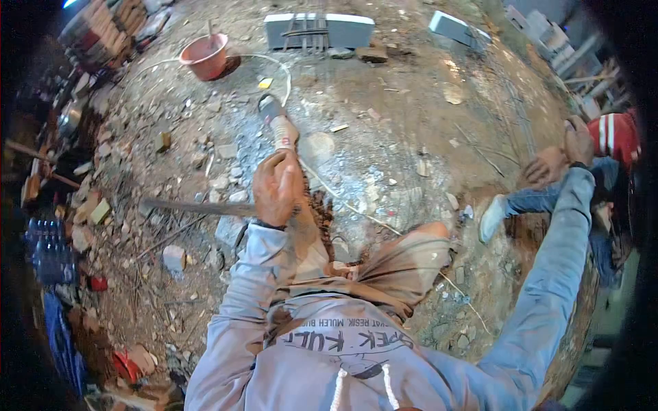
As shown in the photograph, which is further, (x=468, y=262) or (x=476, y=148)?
(x=476, y=148)

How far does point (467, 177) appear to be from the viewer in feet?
2.957

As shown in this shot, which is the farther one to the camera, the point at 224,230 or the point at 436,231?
the point at 224,230

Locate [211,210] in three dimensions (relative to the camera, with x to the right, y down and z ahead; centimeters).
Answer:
(-46.4, 4.0, 78.7)

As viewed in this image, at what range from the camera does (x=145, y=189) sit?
79.8 centimetres

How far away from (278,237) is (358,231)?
0.517 metres

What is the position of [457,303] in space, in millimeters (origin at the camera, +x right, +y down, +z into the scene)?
(638, 493, 765)

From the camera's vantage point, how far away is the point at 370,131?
92.7 cm

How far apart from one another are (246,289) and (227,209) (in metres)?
0.547

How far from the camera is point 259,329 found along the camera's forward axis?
299 millimetres

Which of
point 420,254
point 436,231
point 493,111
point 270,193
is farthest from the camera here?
point 493,111

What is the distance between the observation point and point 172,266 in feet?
2.383

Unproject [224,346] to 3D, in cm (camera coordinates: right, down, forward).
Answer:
(-14.6, 21.5, 23.0)

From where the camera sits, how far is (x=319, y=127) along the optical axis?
898 mm

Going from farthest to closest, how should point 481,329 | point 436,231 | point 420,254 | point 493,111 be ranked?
point 493,111 > point 481,329 > point 436,231 > point 420,254

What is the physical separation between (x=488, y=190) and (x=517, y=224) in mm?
294

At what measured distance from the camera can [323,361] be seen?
0.222m

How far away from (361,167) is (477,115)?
0.908 metres

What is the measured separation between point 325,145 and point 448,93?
0.881m

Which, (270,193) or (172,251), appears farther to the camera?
(172,251)

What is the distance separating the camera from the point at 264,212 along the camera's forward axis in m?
0.350

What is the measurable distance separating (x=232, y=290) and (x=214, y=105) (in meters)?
0.965

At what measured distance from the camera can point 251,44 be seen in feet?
3.256
